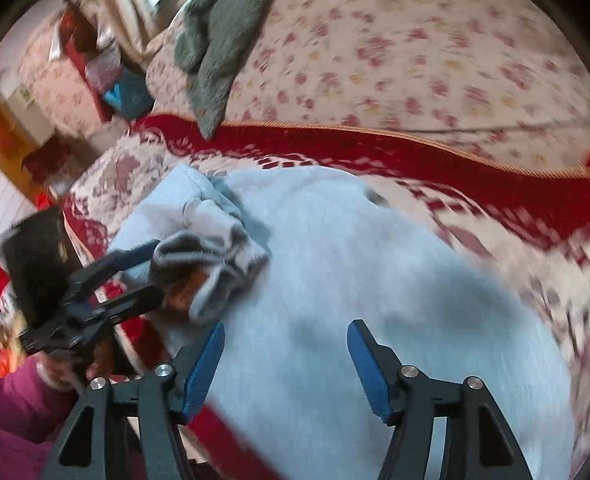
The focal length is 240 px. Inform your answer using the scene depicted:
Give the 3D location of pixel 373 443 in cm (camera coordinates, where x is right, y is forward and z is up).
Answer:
(4.9, 9.9, -11.9)

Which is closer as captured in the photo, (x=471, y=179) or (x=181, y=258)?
(x=181, y=258)

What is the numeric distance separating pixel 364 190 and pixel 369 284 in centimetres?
8.4

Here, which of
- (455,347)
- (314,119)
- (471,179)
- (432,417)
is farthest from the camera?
(314,119)

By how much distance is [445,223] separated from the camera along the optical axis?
23.8 centimetres

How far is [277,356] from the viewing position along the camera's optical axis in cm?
15.7

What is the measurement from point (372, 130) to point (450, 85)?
0.547 ft

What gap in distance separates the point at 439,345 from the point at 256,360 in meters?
0.13

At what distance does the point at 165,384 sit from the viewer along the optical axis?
60 millimetres

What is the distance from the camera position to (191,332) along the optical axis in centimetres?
19.4

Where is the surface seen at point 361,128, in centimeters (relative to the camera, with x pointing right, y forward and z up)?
(11.8, 37.8, 19.6)

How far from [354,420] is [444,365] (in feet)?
0.22

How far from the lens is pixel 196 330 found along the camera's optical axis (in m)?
0.19

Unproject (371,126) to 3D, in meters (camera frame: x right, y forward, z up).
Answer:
(0.132, 0.369, 0.197)

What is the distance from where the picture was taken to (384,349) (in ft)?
0.28

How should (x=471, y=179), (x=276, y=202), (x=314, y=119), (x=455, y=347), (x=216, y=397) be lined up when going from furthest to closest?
(x=314, y=119), (x=471, y=179), (x=276, y=202), (x=216, y=397), (x=455, y=347)

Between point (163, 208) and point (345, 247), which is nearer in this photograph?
point (345, 247)

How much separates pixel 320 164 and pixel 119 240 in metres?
0.33

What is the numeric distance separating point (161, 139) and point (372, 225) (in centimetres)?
70.9

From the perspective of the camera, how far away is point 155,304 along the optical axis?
138 millimetres

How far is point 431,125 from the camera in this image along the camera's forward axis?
0.31 meters

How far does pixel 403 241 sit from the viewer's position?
6.77 inches

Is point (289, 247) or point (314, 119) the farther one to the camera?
point (314, 119)
